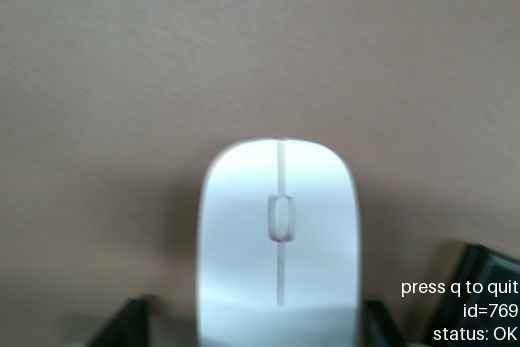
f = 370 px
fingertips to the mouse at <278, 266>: 5cm
